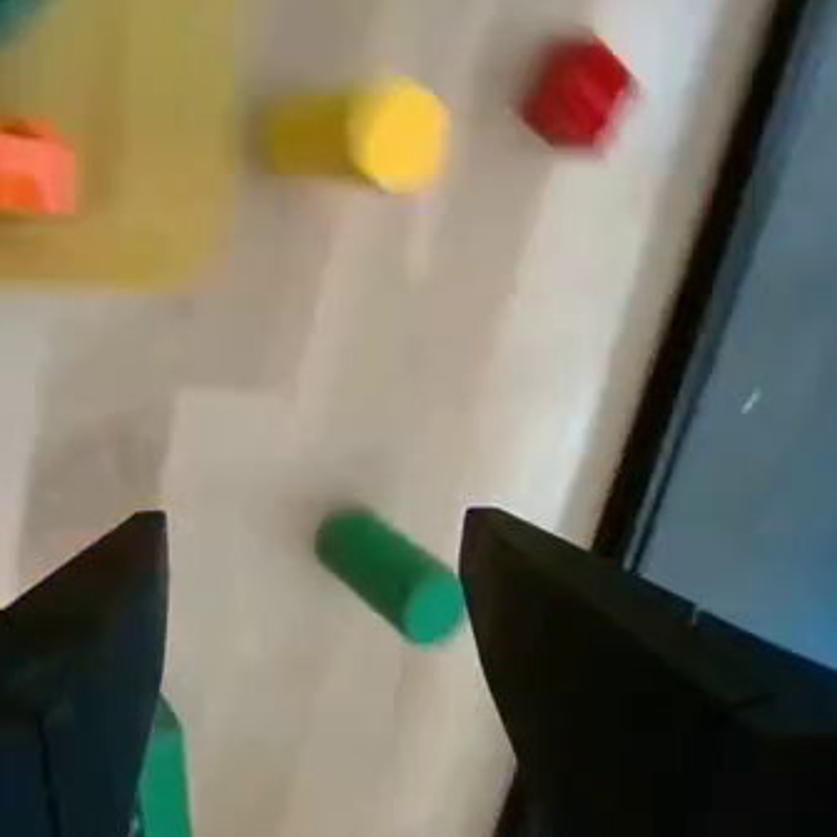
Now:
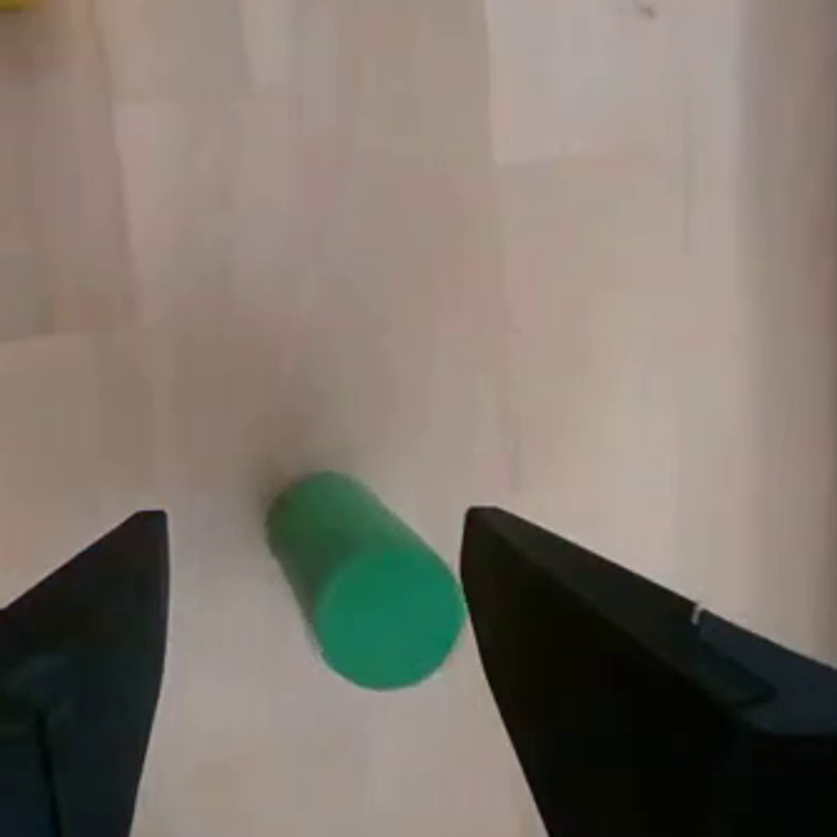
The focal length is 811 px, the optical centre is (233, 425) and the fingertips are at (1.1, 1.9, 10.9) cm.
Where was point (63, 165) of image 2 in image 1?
[285, 289]
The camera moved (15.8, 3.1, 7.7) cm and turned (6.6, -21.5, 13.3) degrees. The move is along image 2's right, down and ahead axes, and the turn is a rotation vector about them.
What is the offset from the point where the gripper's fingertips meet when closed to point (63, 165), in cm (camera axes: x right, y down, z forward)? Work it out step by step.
In image 1: (285, 289)
Lens distortion: small
Without the rotation = (285, 289) rotated by (-6.6, 21.5, -13.3) degrees = (582, 329)
Parallax in x = 582 - 63 = 519 px
Pixels from centre = 582 - 233 = 349 px
Depth = (focal length * move right - pixels from centre * move ahead) / parallax = (811 * 15.8 - 349 * 7.7) / 519 = (12813.8 - 2687.3) / 519 = 10126.5 / 519 = 19.5 cm
Right of the camera = (x - centre x) * depth / focal length = (63 - 233) * 19.5 / 811 = -4.1 cm
Down from the camera = (y - centre y) * depth / focal length = (165 - 425) * 19.5 / 811 = -6.3 cm
From the fingertips = (right, down, depth) - fingertips = (-4.1, -6.3, 19.5) - (1.1, 1.9, 10.9) = (-5.2, -8.2, 8.6) cm
Between the fingers? no
